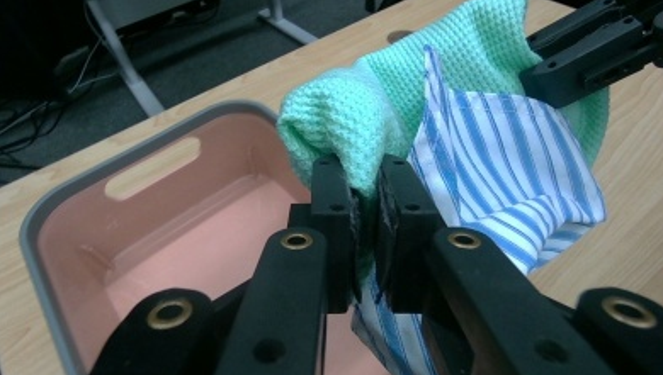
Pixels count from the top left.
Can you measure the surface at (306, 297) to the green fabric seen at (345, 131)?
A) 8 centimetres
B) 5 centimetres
B
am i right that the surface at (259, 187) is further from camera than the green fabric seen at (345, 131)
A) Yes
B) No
A
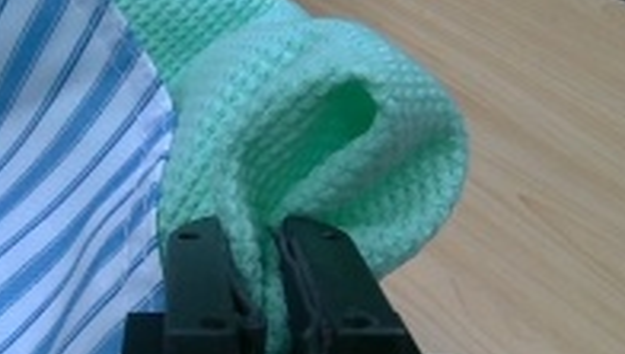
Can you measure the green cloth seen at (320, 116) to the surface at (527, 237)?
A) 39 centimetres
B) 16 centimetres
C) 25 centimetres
C
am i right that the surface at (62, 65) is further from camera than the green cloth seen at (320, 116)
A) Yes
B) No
A
